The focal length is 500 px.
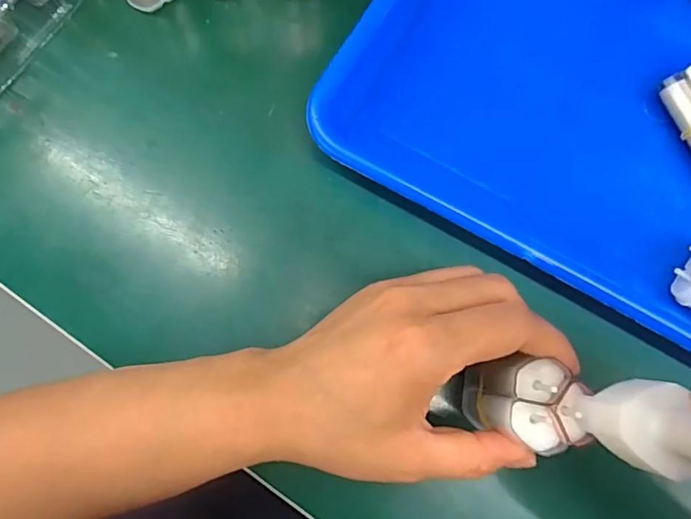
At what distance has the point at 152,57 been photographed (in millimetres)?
300

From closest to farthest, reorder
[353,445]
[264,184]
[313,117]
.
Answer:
1. [353,445]
2. [313,117]
3. [264,184]

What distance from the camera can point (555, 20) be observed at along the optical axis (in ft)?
0.99

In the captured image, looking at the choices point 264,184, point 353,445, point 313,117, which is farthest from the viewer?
point 264,184

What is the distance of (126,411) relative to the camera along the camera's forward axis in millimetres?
219

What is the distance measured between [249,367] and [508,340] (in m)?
0.11

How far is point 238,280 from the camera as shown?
277mm

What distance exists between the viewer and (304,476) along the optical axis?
0.849ft

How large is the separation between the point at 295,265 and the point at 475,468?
0.420 feet

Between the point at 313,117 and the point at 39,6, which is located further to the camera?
the point at 39,6

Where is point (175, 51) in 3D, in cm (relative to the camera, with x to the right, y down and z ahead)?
(-10.9, -13.3, 30.1)

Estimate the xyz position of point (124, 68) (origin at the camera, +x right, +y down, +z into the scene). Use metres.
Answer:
(-0.141, -0.121, 0.296)

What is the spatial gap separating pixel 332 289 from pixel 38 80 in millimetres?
229

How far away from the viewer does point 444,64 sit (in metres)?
0.29

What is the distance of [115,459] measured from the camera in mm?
213

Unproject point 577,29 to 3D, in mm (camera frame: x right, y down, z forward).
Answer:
(136, -137, 302)

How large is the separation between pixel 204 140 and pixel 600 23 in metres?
0.25

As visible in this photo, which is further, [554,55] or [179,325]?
[554,55]

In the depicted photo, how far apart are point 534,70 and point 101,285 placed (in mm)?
278

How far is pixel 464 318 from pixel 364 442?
60 mm

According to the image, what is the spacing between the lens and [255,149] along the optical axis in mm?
288

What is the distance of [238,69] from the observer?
298 millimetres

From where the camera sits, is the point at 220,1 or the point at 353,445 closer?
the point at 353,445
